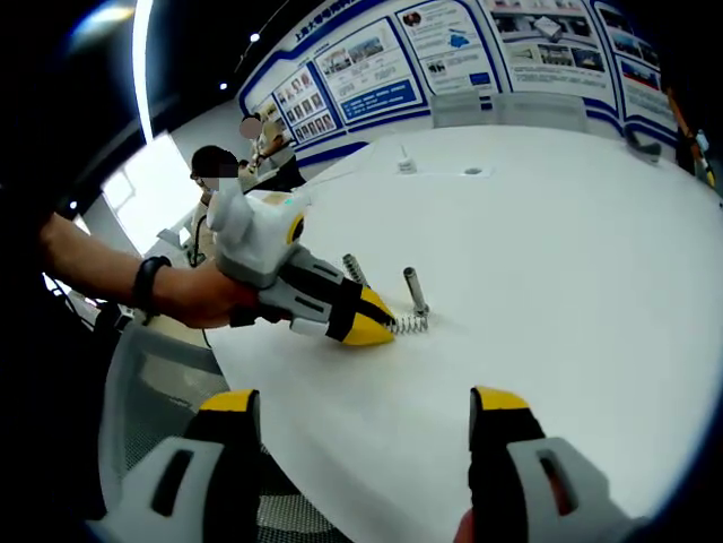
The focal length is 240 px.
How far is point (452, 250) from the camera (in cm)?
29.7
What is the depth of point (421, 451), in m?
0.145
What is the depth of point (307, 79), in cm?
218.5
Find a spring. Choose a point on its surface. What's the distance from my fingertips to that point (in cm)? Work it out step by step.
Where the fingertips would meet: pixel (372, 389), depth ~ 12.5 cm
Spring: pixel (410, 322), depth ~ 24.1 cm
Forward = object depth - fingertip depth = 24.1 - 12.5 = 11.6 cm
Right of the fingertips ~ 4.3 cm
Down from the fingertips ~ -1.8 cm
Distance = sqrt(forward**2 + right**2 + down**2) = sqrt(11.6**2 + 4.3**2 + (-1.8)**2) = 12.5 cm
